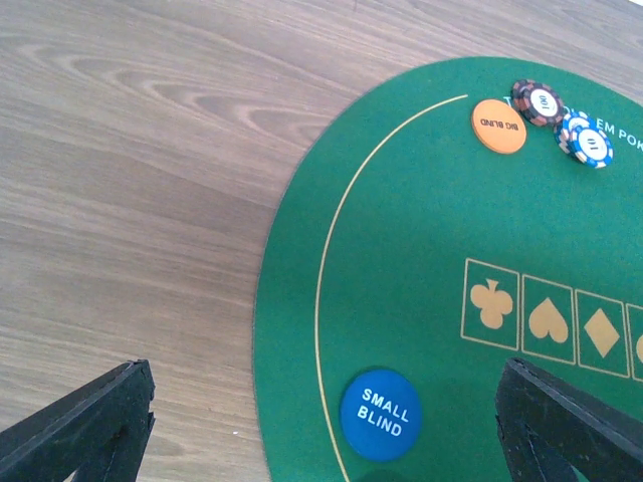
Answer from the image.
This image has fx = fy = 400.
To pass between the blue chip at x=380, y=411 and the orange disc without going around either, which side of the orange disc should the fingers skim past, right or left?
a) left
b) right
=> a
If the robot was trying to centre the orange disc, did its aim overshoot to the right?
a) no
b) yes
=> a
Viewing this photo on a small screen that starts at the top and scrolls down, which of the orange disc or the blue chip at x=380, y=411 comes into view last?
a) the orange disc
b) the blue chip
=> b
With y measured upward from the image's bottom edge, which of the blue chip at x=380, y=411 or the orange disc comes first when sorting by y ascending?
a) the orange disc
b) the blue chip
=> b
